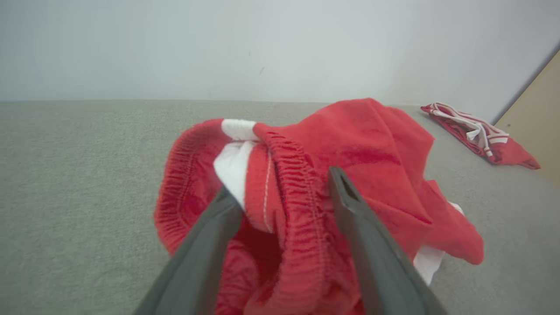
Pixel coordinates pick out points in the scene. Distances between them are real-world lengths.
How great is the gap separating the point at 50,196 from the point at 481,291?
380 millimetres

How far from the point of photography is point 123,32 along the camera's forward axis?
374 millimetres

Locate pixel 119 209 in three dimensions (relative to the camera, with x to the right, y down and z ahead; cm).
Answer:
(-12.7, 3.5, 16.1)

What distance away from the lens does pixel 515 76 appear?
88.0 cm

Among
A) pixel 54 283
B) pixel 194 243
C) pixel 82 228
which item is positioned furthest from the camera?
pixel 82 228

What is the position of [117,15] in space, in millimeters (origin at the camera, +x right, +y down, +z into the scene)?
(-291, -268, 356)

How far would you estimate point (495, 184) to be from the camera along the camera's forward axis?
330 millimetres

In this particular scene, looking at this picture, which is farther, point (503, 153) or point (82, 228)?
point (503, 153)

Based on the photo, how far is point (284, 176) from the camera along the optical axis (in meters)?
0.091

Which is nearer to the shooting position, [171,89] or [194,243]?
[194,243]

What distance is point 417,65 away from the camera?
0.657 meters

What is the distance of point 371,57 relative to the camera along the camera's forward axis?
584mm

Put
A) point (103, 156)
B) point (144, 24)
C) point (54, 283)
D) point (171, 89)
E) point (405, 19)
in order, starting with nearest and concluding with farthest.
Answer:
point (54, 283)
point (103, 156)
point (144, 24)
point (171, 89)
point (405, 19)

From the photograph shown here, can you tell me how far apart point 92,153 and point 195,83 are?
327 millimetres

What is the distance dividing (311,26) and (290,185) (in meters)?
0.515

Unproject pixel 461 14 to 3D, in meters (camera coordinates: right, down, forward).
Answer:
(0.534, -0.449, 0.591)

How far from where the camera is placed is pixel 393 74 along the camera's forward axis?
2.125 ft

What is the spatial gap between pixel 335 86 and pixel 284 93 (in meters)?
0.157

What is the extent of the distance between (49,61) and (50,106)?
0.706ft

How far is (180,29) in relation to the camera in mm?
402

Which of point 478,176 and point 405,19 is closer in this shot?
point 478,176

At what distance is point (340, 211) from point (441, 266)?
0.595ft

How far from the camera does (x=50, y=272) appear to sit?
12.2 cm
